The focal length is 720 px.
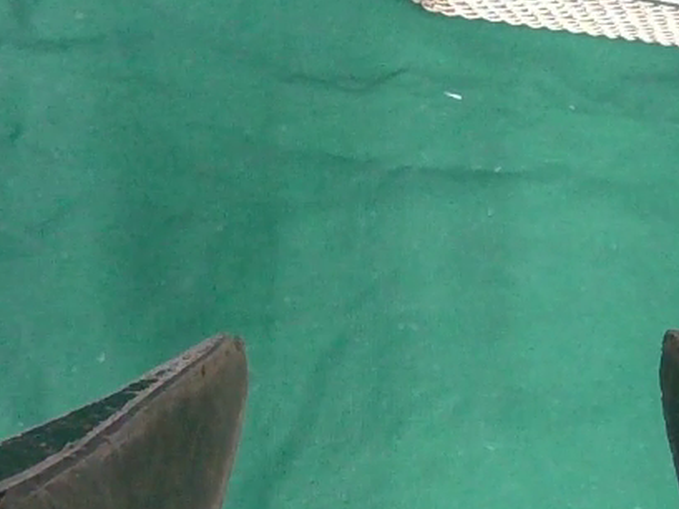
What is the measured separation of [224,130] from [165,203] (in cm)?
3.4

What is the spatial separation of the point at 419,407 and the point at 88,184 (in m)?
0.146

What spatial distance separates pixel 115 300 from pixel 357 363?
9.0 centimetres

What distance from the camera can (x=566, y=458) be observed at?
30.4 cm

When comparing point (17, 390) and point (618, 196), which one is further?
point (618, 196)

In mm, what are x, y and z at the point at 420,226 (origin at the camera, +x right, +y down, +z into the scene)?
(33, -11, 288)

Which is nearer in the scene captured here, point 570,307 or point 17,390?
point 17,390

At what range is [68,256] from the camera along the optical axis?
25.8 centimetres

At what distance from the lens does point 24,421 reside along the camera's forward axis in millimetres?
254

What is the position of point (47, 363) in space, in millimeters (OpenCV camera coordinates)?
(-95, 36, 256)

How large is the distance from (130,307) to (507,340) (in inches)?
5.80

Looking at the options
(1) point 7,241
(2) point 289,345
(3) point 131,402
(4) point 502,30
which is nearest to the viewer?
(3) point 131,402

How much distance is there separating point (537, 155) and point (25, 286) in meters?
0.200

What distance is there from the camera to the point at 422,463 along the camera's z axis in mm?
288

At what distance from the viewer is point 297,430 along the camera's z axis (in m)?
0.276

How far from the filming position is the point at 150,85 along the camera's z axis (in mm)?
264

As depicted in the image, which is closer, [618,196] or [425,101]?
[425,101]

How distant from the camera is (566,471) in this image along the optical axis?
0.999 ft

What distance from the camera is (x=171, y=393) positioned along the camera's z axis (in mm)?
115

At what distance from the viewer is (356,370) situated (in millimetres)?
281

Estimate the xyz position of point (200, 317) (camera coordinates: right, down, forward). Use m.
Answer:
(-0.048, 0.023, 0.268)

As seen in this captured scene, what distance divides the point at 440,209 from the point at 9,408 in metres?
0.167

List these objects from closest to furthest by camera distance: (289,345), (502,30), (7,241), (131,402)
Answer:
(131,402) < (7,241) < (289,345) < (502,30)
